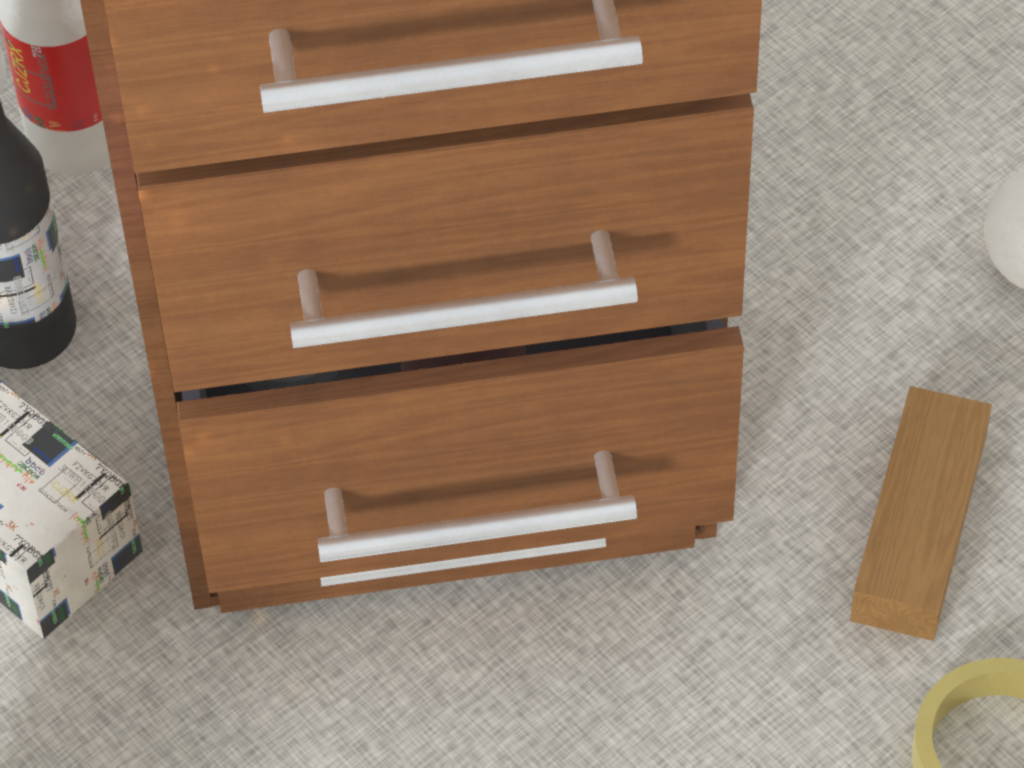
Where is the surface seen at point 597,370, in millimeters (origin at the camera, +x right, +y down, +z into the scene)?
(38, -6, 1539)

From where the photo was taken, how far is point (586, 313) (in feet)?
4.97

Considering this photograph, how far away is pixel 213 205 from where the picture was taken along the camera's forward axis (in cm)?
141.3

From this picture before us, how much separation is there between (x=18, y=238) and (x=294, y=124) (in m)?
0.49

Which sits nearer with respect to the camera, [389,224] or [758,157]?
[389,224]

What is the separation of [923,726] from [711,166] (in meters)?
0.43

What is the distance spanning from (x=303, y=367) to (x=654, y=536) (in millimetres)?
361

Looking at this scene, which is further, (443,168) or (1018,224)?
(1018,224)

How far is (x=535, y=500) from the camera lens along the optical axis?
1.62m

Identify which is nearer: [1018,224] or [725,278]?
[725,278]

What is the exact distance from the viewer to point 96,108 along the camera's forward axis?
1.96m

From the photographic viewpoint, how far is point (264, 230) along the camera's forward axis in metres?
1.43

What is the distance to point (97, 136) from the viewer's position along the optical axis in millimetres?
1983

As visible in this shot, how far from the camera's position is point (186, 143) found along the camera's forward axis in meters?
1.37

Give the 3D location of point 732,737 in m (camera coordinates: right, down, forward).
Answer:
(0.114, 0.182, 1.786)

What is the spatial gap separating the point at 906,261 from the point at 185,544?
1.490 feet

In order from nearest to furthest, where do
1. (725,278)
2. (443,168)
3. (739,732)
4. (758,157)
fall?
(443,168) < (725,278) < (739,732) < (758,157)

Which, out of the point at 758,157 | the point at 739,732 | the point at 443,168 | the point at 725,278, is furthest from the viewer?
the point at 758,157

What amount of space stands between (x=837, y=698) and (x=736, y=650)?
0.06 meters

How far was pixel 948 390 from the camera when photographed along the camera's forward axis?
6.253ft

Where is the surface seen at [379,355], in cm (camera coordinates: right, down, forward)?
(-5.8, -1.2, 151.7)

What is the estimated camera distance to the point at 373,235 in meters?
1.45

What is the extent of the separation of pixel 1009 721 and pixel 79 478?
49.9cm
